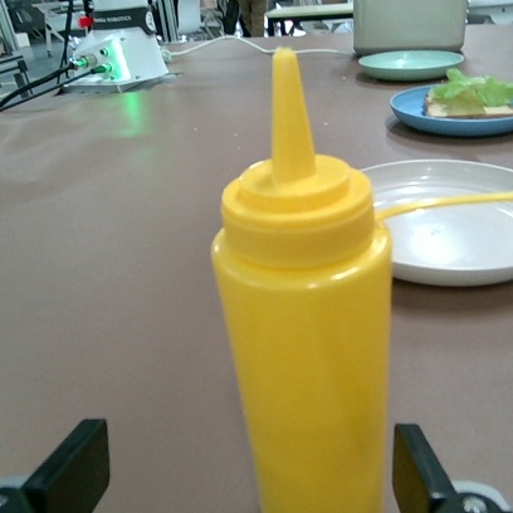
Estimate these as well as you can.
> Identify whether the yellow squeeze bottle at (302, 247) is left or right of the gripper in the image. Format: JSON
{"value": "right"}
